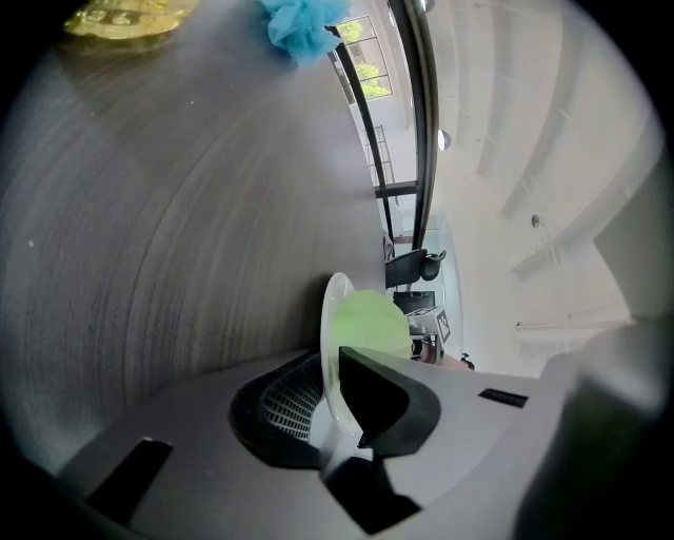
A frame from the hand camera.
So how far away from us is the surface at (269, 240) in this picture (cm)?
9.0
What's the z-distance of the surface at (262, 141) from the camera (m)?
0.081
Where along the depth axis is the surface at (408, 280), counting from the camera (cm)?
119.6
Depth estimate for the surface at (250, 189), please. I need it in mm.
76
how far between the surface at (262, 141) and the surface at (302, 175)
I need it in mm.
48
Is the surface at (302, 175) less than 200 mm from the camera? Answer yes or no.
Yes.
